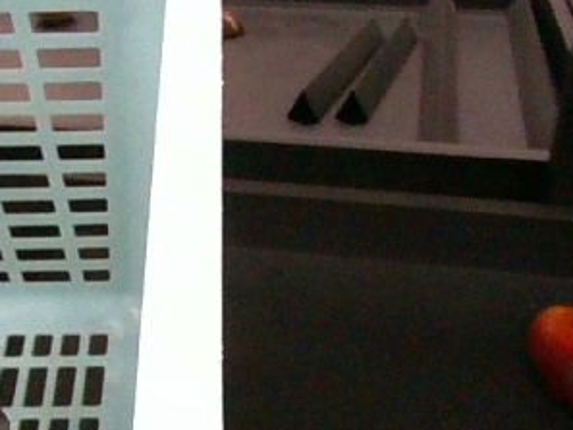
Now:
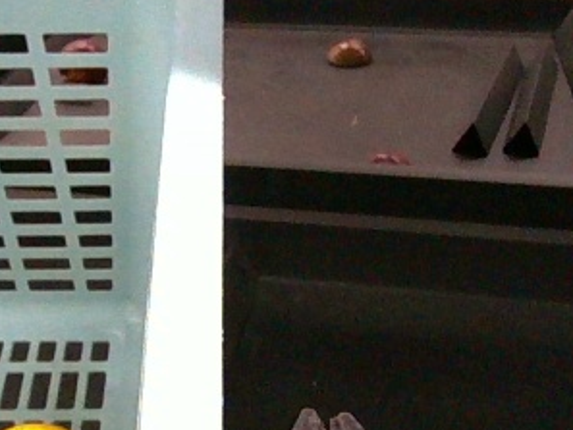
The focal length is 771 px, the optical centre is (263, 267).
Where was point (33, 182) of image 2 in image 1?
[24, 169]
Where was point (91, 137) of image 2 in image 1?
[84, 122]
